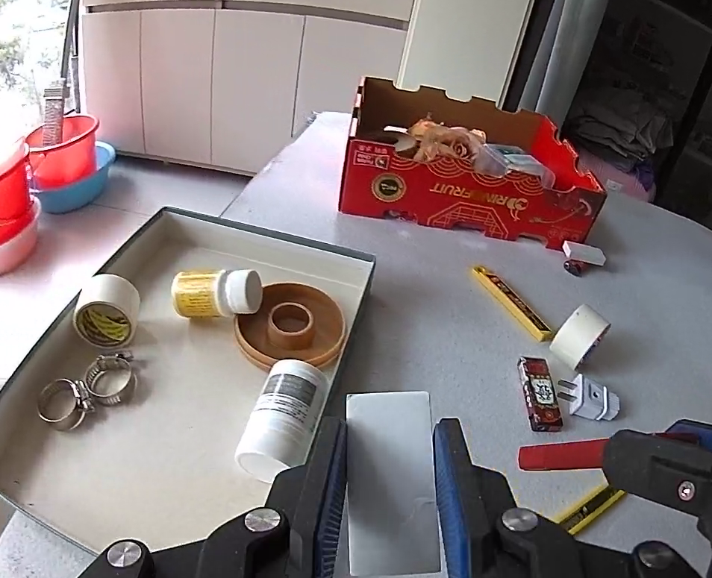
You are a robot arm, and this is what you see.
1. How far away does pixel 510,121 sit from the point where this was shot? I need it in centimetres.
The depth is 63.0 cm.
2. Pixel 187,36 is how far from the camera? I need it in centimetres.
Around 119.0 cm.
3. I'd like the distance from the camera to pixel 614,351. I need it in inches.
Maybe 15.1 in.
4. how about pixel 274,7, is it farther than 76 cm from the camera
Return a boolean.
true
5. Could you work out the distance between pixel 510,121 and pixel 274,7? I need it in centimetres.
~86.2 cm
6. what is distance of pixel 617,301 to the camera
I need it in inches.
It's roughly 17.5 in from the lens.
